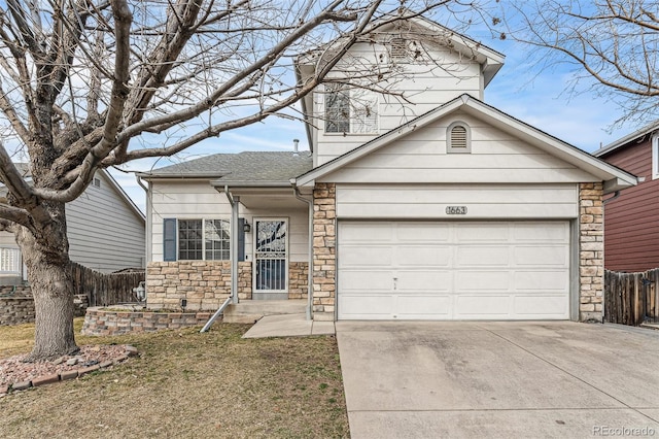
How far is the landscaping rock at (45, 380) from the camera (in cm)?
474.6
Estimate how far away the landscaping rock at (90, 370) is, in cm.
506.2
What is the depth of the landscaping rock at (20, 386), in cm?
459.8
